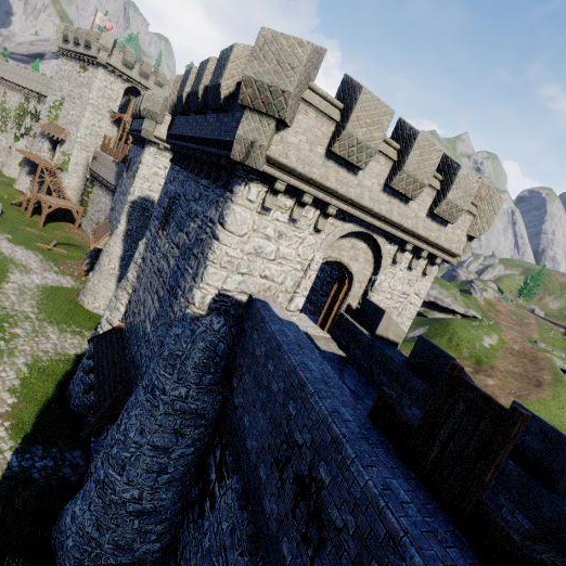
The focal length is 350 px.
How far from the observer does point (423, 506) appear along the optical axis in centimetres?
455

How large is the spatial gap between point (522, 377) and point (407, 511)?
4619 centimetres

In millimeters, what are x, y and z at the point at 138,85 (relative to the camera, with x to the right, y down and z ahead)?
(-19337, -26582, 45746)

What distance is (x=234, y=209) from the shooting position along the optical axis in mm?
9722

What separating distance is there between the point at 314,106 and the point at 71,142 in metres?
46.8

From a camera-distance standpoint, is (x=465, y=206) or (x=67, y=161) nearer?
(x=465, y=206)

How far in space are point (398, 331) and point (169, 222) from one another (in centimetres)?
1006

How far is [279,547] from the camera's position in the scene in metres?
5.94

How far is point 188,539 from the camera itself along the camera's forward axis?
35.4 ft

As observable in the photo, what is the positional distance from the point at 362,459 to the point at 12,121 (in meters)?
74.7

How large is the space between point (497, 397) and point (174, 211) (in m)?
36.3

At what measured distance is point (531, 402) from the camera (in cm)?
3604

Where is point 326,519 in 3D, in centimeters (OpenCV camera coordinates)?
(64, 338, 513)

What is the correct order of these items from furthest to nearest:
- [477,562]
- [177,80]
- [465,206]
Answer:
[177,80] > [465,206] > [477,562]

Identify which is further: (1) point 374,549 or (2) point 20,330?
(2) point 20,330

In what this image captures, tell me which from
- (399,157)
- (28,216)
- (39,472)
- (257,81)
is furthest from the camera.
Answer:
(28,216)

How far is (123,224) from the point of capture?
2697 centimetres

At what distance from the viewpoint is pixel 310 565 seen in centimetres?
517

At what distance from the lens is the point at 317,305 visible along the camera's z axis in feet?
59.4

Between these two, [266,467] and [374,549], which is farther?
[266,467]

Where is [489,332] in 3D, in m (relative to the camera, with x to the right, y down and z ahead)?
(30.25, 7.11, 50.35)

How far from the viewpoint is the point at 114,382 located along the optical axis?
1355cm

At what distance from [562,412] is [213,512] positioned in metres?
42.3
